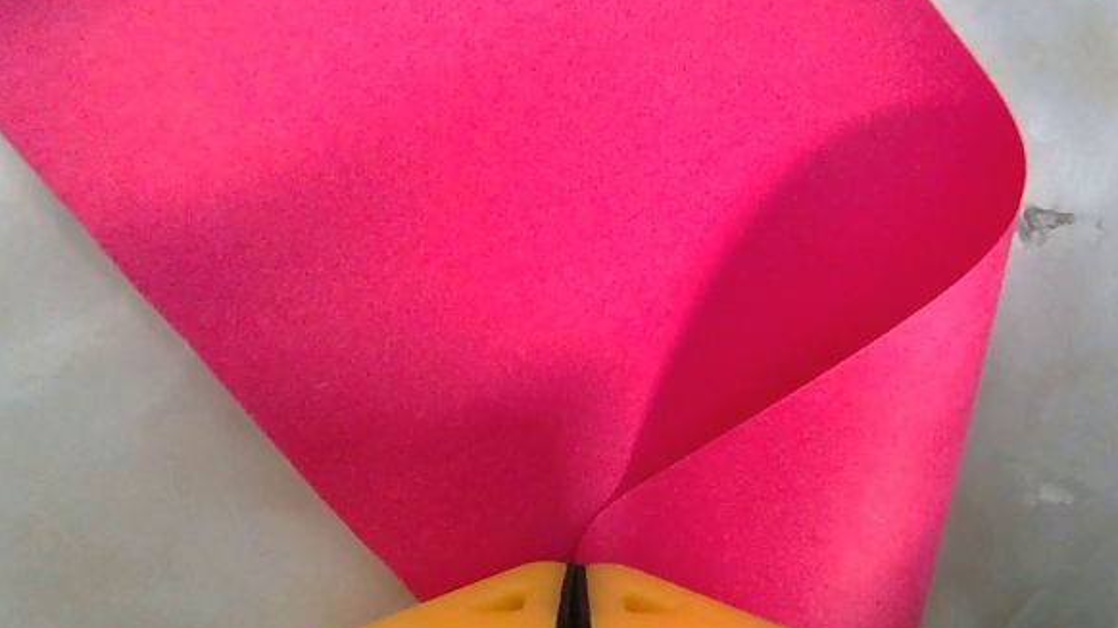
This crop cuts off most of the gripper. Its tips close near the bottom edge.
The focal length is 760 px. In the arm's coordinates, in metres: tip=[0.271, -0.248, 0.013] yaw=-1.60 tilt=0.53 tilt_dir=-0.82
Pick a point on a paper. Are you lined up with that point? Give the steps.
Paper: at (571, 193)
Spot straight below the gripper: (575, 599)
Gap right in the picture ≈ -0.001 m
Gap up in the picture ≈ 0.050 m
Picture right, in the arm's axes = (cos(yaw), sin(yaw)) = (cos(-1.60), sin(-1.60)) = (-0.029, -1.000)
Picture up, in the arm's axes = (-sin(yaw), cos(yaw)) = (1.000, -0.029)
Move = gap right × picture right + gap up × picture up = -0.001 × (-0.029, -1.000) + 0.050 × (1.000, -0.029) = (0.050, 0.000) m
Target = tip + move = (0.271, -0.248) + (0.050, 0.000) = (0.321, -0.248) m
Distance to move = √(0.050² + 0.000²) = 0.050 m
Lined up (within 0.02 m)? 0.050 ≥ 0.02, so no
